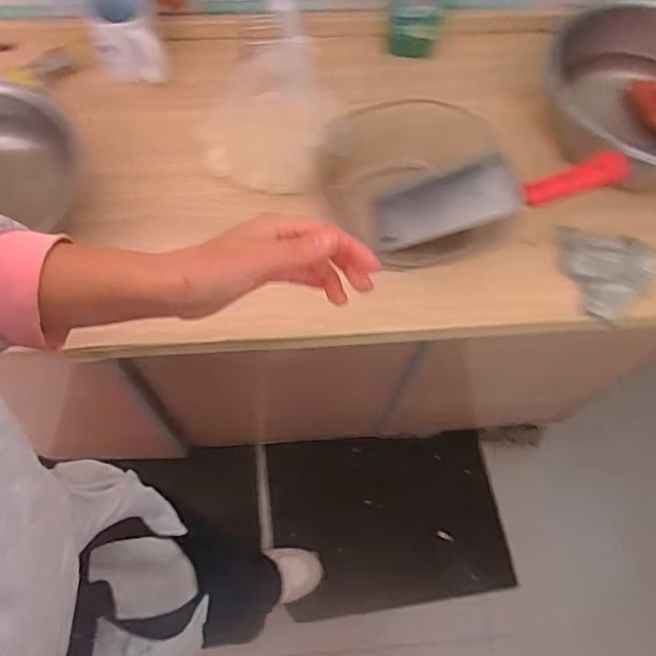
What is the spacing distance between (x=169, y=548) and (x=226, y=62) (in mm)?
613

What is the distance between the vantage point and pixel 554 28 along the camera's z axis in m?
0.814

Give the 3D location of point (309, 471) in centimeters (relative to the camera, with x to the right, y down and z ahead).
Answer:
(-4.2, 31.2, 127.5)

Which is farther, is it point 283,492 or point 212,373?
point 283,492

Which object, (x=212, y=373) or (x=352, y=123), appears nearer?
(x=352, y=123)

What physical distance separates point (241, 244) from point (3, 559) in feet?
0.617

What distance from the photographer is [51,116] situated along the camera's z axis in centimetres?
62.7

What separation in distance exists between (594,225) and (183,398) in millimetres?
596

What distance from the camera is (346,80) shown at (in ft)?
2.351

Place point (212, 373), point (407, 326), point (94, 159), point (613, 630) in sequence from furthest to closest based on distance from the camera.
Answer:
point (613, 630)
point (212, 373)
point (94, 159)
point (407, 326)

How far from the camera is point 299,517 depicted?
4.094ft

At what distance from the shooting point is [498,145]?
0.699 m

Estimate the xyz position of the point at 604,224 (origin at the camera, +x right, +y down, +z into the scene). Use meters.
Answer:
(0.333, -0.126, 0.681)

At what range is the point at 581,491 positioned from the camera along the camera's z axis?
1.497 metres

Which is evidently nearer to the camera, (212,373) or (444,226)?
(444,226)

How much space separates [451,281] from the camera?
25.30 inches

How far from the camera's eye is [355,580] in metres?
1.206

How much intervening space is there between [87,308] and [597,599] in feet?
4.950

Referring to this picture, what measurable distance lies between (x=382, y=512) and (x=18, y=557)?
3.527ft

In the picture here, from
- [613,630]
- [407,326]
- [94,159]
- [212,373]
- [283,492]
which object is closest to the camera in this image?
[407,326]

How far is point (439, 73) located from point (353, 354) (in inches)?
16.63

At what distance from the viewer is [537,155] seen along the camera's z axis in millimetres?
703

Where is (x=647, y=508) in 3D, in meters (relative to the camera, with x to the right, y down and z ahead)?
(0.768, 0.429, 1.436)
